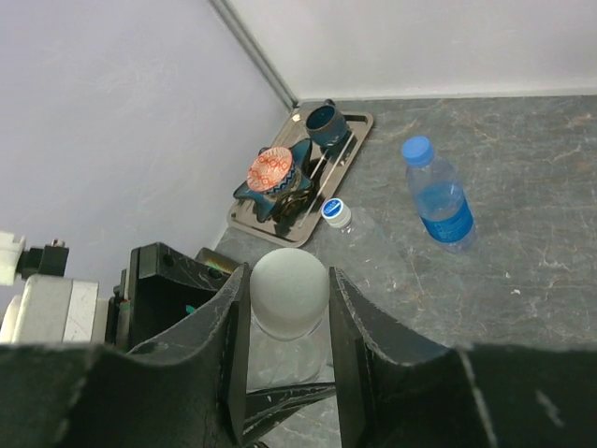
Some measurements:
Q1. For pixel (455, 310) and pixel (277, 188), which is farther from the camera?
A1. Pixel (277, 188).

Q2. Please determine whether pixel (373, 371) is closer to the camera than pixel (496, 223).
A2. Yes.

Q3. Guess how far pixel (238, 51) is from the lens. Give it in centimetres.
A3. It's roughly 87.6 centimetres from the lens.

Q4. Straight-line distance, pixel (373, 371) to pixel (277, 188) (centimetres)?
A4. Roughly 70.9 centimetres.

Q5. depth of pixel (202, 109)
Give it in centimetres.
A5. Roughly 83.9 centimetres from the viewpoint.

